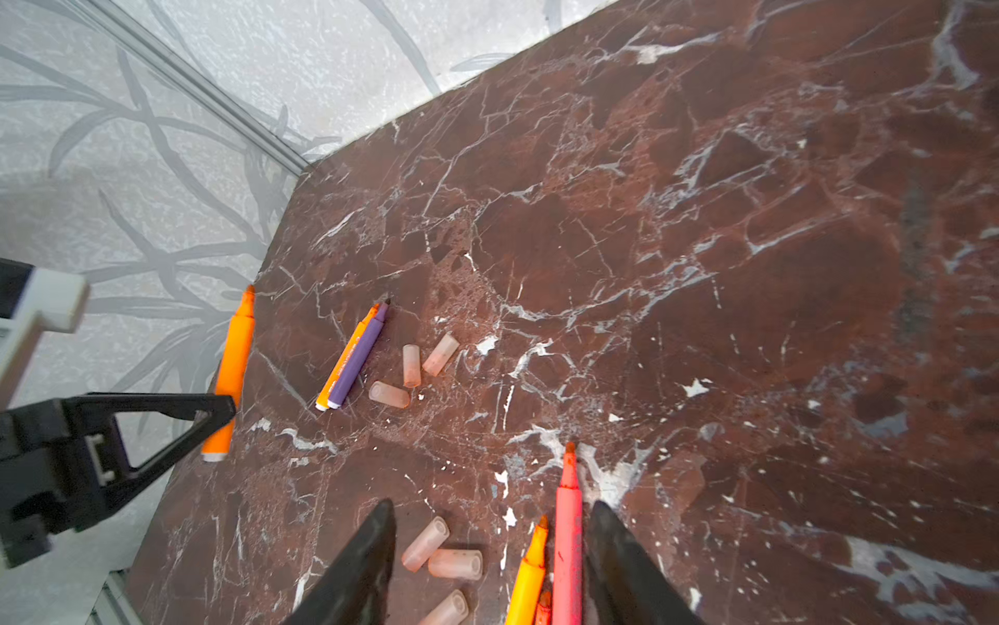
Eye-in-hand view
Checking alignment with the red-pink pen at (567, 535): does the arm go left or right? -> Right
Work out where to send the fingers, relative to themselves, to reach the orange pen at (529, 578). Give it in centimetres. -> Right 2.7 cm / down 13.5 cm / forward 5.8 cm
which way in the cam pic up or down so the jaws face the red-pink pen at (567, 535) -> Down
